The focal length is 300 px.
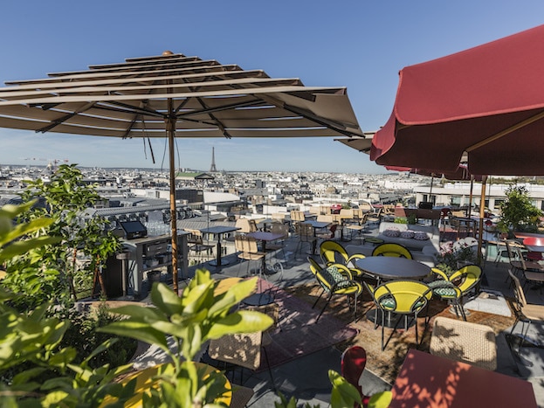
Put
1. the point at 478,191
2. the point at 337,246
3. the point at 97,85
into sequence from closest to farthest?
the point at 97,85 → the point at 337,246 → the point at 478,191

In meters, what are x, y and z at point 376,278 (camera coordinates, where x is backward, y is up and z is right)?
(-4.24, -1.06, 1.50)

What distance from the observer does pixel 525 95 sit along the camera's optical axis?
866 mm

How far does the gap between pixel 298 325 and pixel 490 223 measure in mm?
9075

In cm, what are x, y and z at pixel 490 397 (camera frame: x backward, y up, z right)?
(-146, -95, 108)

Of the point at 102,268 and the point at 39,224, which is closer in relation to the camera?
the point at 39,224

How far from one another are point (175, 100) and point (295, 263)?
14.1ft

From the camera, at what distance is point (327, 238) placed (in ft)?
27.4

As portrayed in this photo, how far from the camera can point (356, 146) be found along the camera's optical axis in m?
3.75

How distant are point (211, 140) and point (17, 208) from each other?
4.77 metres

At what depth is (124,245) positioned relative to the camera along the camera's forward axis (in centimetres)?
456

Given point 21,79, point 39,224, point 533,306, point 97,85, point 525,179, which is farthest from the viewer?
point 525,179

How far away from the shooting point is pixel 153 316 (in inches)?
21.4

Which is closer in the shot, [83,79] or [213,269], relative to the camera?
[83,79]

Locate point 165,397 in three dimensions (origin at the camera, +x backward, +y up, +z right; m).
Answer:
(-0.56, -0.36, -0.20)

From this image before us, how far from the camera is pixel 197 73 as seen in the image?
6.63 ft

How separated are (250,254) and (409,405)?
4317mm

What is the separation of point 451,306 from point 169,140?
4450mm

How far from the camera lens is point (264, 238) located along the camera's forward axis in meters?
5.69

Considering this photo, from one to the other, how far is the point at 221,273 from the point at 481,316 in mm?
4270

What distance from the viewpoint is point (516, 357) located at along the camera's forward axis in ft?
9.95

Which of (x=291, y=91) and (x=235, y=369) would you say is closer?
(x=291, y=91)

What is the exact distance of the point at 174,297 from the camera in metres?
0.57
